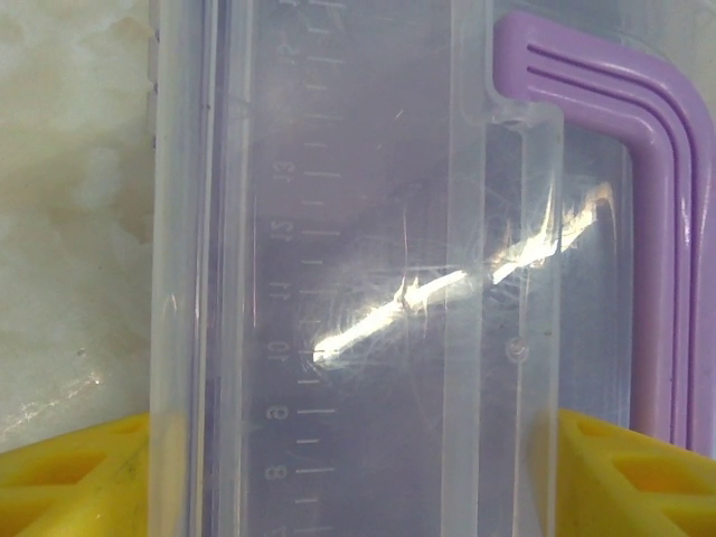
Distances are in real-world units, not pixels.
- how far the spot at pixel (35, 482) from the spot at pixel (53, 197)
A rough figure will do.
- Somewhere around 5 inches.
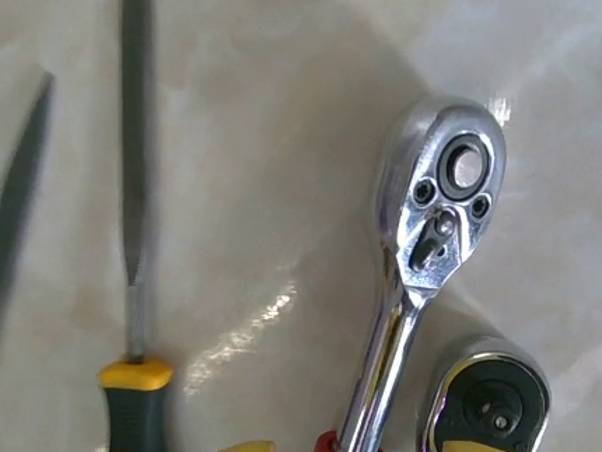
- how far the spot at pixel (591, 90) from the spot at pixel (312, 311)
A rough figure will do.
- Somewhere around 3 inches.
